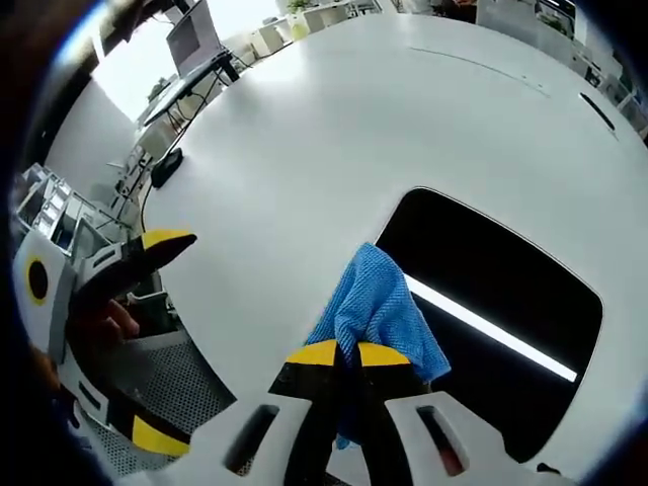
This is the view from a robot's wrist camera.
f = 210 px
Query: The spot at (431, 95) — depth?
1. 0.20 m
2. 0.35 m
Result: 1
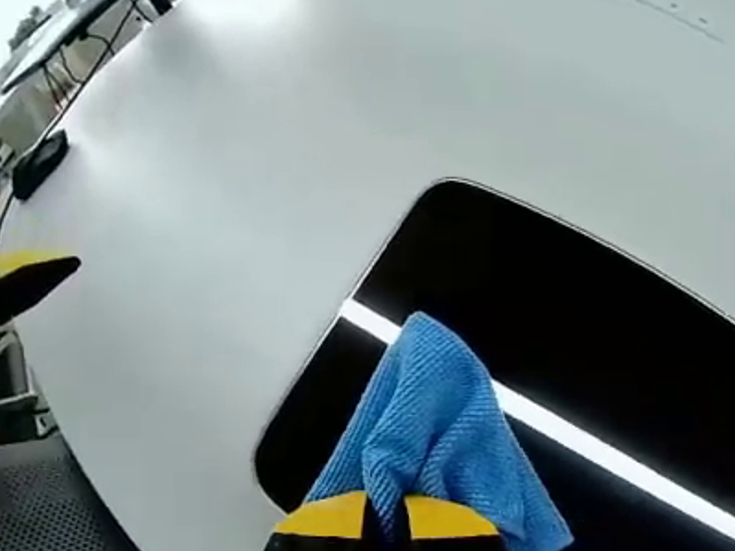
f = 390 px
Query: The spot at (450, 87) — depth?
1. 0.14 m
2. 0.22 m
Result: 2
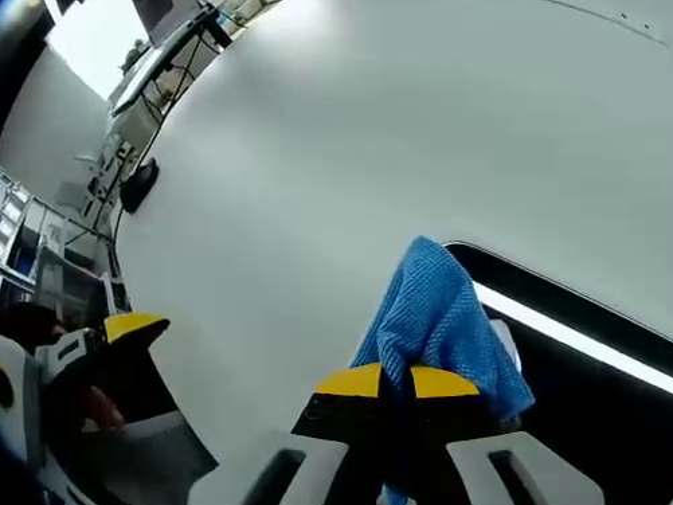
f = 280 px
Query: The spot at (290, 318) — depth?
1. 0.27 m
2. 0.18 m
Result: 2
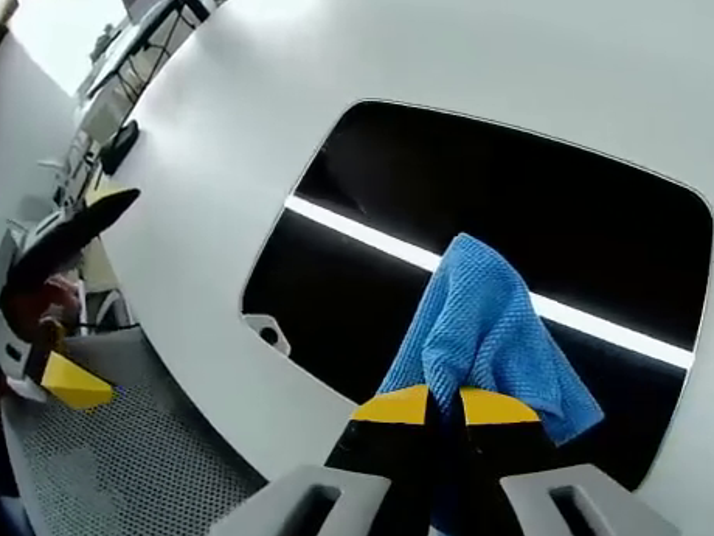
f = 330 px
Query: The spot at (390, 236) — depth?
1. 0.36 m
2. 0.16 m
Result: 2
